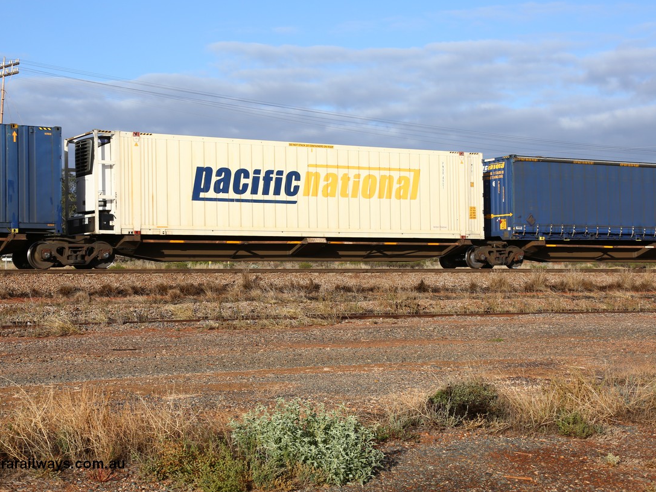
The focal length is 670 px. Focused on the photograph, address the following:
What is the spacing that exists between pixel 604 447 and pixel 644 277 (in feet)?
68.8

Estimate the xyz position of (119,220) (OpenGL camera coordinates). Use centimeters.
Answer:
(-534, 67, -1713)

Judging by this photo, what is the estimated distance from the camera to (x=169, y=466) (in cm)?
456

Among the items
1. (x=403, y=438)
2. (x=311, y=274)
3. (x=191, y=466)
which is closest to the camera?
(x=191, y=466)

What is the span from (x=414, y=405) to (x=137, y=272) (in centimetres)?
1330

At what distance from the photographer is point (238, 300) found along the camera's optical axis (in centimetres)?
1659

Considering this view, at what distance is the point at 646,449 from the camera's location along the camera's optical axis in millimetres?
5499

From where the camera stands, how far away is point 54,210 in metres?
17.0

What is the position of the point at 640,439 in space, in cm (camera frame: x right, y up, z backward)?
(264, -163, -580)

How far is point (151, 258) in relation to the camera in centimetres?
1807

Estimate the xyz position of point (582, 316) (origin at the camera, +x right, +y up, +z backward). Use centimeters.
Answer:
(577, -159, -1551)

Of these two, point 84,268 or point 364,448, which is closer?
point 364,448

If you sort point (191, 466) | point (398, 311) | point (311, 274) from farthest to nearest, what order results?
point (311, 274)
point (398, 311)
point (191, 466)

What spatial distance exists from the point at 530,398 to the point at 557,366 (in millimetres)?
2987

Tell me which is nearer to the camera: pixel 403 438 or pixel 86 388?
pixel 403 438

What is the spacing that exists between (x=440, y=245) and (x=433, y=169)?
2.39m

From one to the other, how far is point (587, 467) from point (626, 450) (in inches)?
27.0

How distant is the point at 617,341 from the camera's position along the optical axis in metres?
11.8

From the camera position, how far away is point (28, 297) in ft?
54.1

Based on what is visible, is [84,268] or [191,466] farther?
[84,268]

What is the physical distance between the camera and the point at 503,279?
68.0 ft

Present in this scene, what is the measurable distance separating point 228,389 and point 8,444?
280 cm

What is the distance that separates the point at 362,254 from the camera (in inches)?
807
